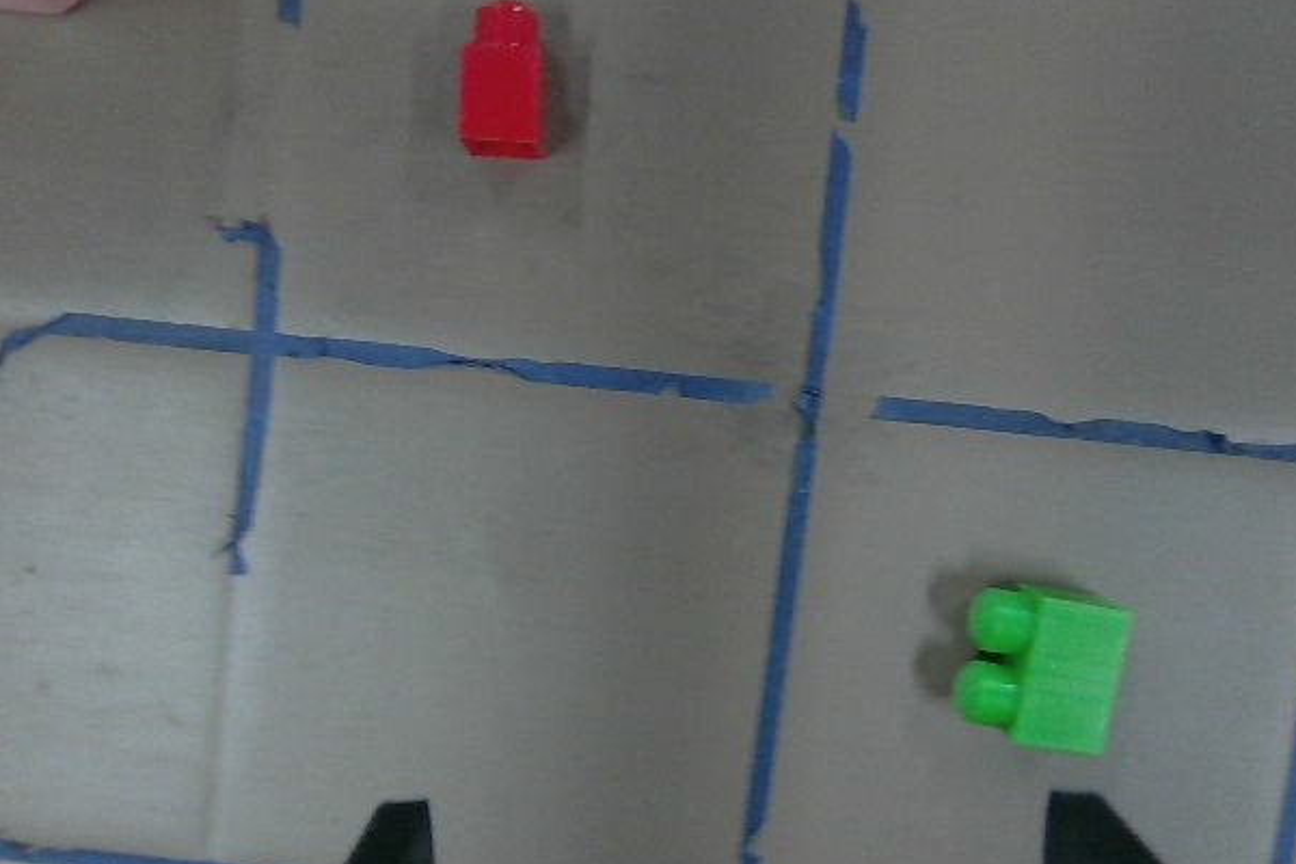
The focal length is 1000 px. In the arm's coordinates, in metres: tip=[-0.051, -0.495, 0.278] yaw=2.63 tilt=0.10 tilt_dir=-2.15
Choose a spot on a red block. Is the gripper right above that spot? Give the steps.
Red block: pixel (504, 59)
Going straight down, the gripper lands at: (685, 580)
Gap right in the image ≈ -0.068 m
Gap up in the image ≈ 0.213 m
Image right, in the arm's axes = (cos(yaw), sin(yaw)) = (cos(2.63), sin(2.63)) = (-0.872, 0.490)
Image up, in the arm's axes = (-sin(yaw), cos(yaw)) = (-0.490, -0.872)
Move = gap right × image right + gap up × image up = -0.068 × (-0.872, 0.490) + 0.213 × (-0.490, -0.872) = (-0.045, -0.219) m
New position = tip + move = (-0.051, -0.495) + (-0.045, -0.219) = (-0.096, -0.714) m
Distance to move = √((-0.045)² + (-0.219)²) = 0.224 m
Lined up (within 0.02 m)? 0.224 ≥ 0.02, so no
